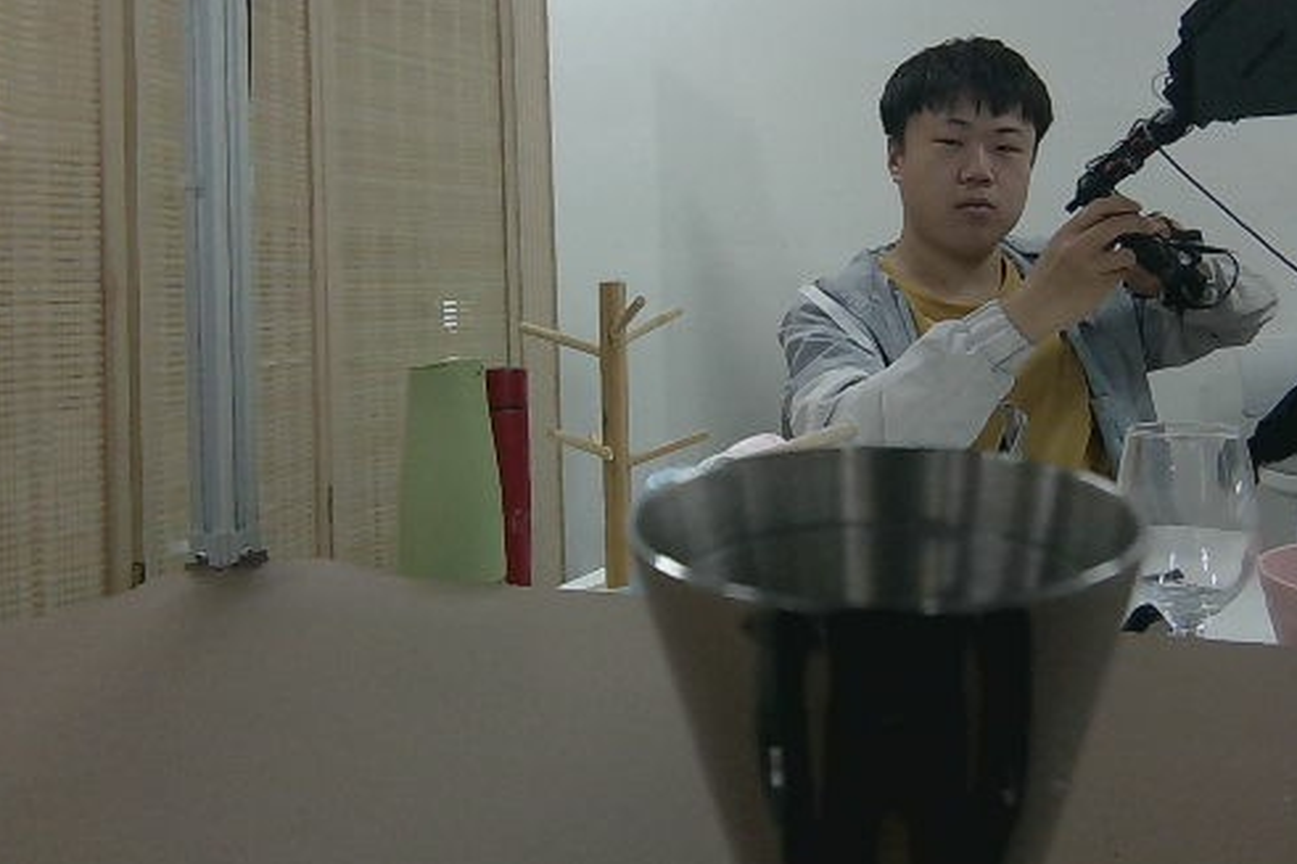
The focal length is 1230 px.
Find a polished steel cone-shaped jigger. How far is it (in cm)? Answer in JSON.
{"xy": [891, 622], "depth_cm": 15.0}
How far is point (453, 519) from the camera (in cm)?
80.7
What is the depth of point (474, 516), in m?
0.813
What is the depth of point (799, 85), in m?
2.648
